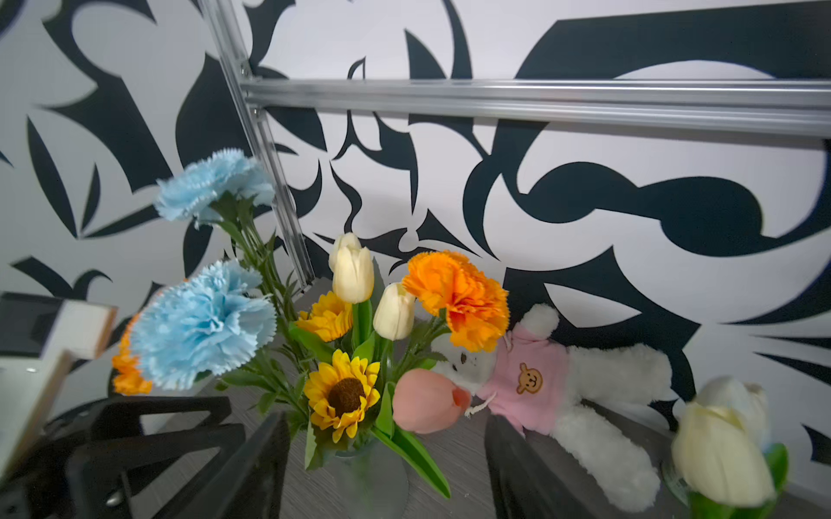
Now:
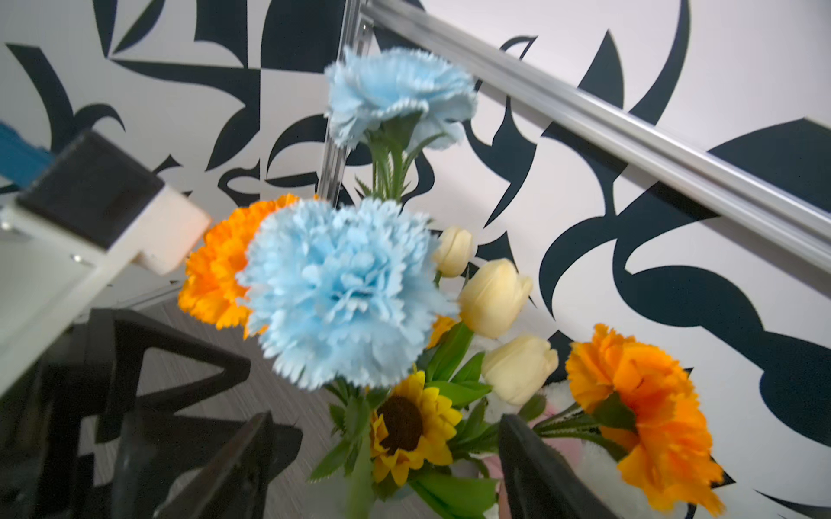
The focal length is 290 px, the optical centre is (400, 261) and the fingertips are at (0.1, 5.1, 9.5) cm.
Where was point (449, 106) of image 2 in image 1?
[246, 179]
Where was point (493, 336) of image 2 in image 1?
[364, 300]
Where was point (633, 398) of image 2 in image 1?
[444, 292]
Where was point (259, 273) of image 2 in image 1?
[139, 346]
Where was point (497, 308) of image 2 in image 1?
[347, 280]
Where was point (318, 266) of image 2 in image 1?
[165, 323]
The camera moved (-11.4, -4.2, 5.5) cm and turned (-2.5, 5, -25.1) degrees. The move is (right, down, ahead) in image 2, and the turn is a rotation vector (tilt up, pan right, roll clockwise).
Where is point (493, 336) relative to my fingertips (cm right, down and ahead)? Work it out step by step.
Same point in image 1: (364, 300)
Lens distortion: small
Without the rotation = (364, 300) rotated by (2.5, -5, 25.1) degrees = (328, 263)
Parallax in x = 328 - 493 = -165 px
Pixels from centre = 328 - 400 = -72 px
Depth = (focal length · move right - pixels from centre · move ahead) / parallax = (290 · (-11.4) - (-72) · 5.5) / (-165) = (-3306 - (-396)) / (-165) = -2910 / (-165) = 17.6 cm
Right of the camera ≈ 5.7 cm
Down from the camera ≈ 4.2 cm
From the fingertips = (right, down, depth) - fingertips = (5.7, 4.2, 17.6) - (0.1, 5.1, 9.5) = (5.6, -0.9, 8.1) cm
Between the fingers? no
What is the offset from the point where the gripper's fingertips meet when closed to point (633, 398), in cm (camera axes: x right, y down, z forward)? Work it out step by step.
Same point in image 1: (444, 292)
Lens distortion: small
Without the rotation = (444, 292) rotated by (2.5, -5, 25.1) degrees = (405, 290)
Parallax in x = 405 - 633 = -228 px
Pixels from centre = 405 - 400 = 5 px
Depth = (focal length · move right - pixels from centre · move ahead) / parallax = (290 · (-11.4) - 5 · 5.5) / (-228) = (-3306 - 27.5) / (-228) = -3333.5 / (-228) = 14.6 cm
Right of the camera ≈ 11.8 cm
Down from the camera ≈ 6.4 cm
From the fingertips = (right, down, depth) - fingertips = (11.8, 6.4, 14.6) - (0.1, 5.1, 9.5) = (11.7, 1.3, 5.1) cm
Between the fingers? no
